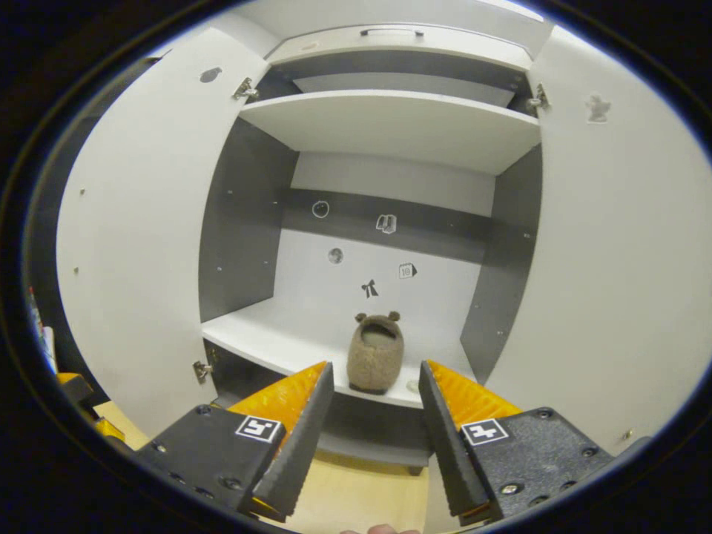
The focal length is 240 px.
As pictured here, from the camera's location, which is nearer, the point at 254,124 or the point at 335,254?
the point at 254,124

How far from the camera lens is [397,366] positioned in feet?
0.856

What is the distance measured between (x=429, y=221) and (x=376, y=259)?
0.145 meters

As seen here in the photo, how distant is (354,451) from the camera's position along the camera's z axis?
1.019 feet

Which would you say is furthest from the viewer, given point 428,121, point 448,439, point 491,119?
point 428,121

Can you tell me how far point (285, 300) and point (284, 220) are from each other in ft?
0.740

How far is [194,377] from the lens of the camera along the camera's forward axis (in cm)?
32.5

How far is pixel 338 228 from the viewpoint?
20.55 inches

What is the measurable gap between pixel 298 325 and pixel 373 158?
1.423 feet

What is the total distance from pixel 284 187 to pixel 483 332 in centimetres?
53.8

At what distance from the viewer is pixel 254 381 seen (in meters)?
0.479

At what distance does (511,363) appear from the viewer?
7.76 inches

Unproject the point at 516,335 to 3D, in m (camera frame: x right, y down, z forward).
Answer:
(0.176, 0.086, 0.208)

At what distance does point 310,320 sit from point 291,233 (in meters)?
0.235

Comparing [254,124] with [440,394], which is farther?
[254,124]

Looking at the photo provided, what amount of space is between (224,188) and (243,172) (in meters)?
0.059

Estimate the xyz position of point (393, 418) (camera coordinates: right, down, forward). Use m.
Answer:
(0.074, 0.378, 0.416)

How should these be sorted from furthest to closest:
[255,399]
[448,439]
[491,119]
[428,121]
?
[428,121] > [491,119] > [255,399] > [448,439]

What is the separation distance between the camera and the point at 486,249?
0.423 m

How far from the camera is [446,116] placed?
24.9 centimetres

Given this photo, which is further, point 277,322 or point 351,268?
point 351,268

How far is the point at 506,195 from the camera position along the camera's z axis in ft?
1.094

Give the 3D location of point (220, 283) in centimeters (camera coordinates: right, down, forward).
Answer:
(-25.8, 3.4, 39.7)
